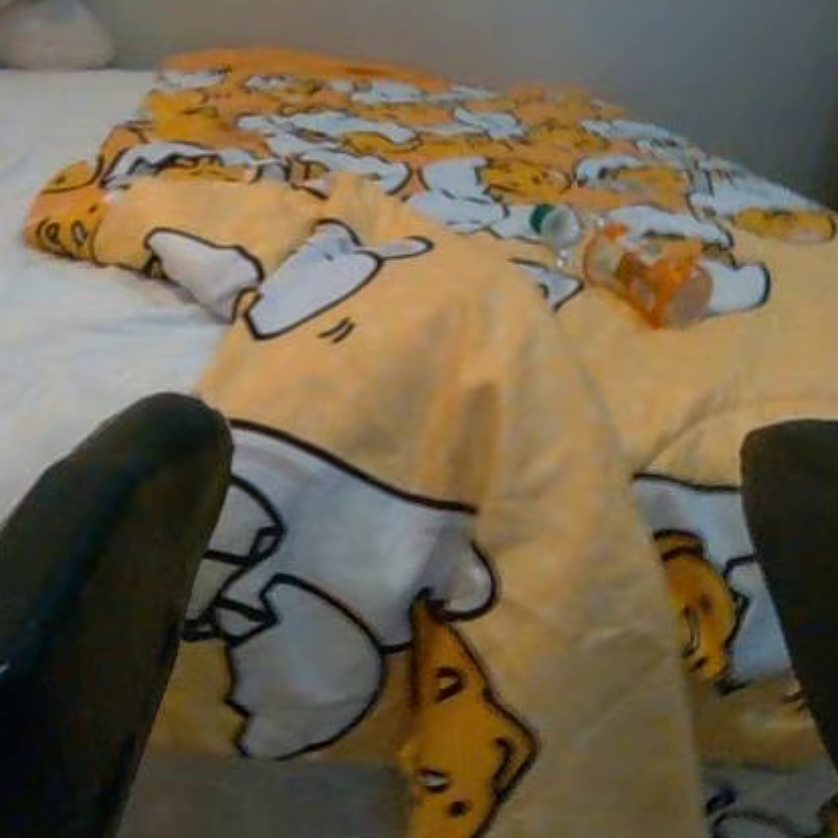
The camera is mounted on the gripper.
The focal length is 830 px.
the bottle at (655, 273) grip opening: 6 cm
the bottle at (655, 273) overall length: 10 cm
range to the bottle at (655, 273): 64 cm
